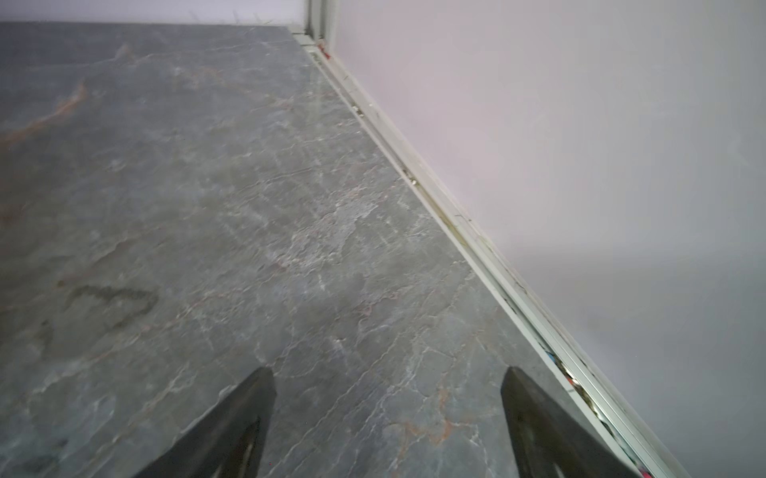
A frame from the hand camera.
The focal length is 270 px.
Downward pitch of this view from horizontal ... 54 deg
